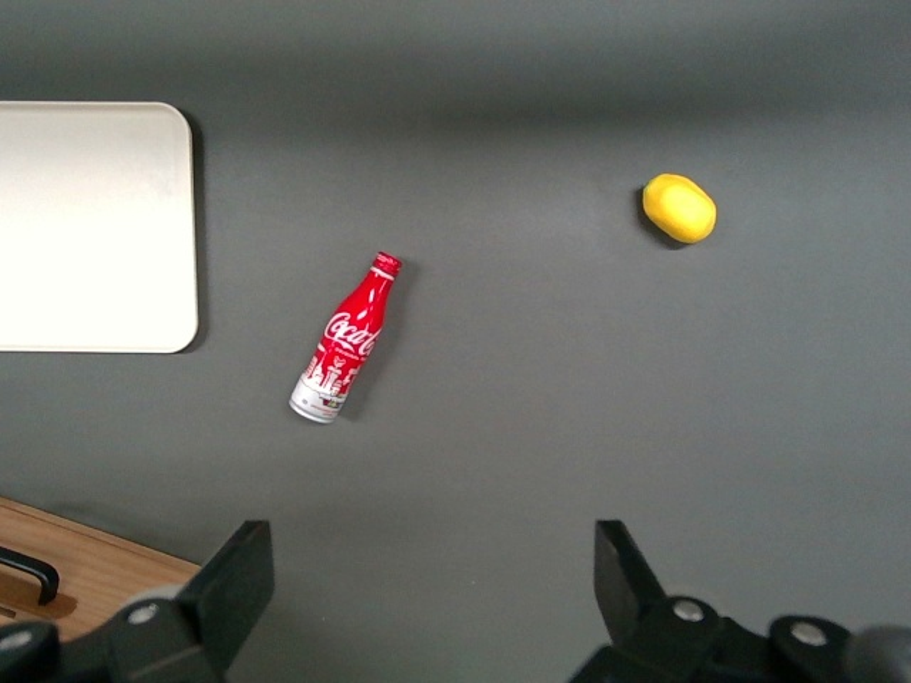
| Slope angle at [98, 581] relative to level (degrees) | 84 |
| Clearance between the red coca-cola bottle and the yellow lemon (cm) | 25.7 |
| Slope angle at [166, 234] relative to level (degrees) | 0 |
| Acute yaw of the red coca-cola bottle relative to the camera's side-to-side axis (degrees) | 62 |
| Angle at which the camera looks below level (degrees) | 84 |
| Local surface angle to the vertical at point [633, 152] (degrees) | 90 |
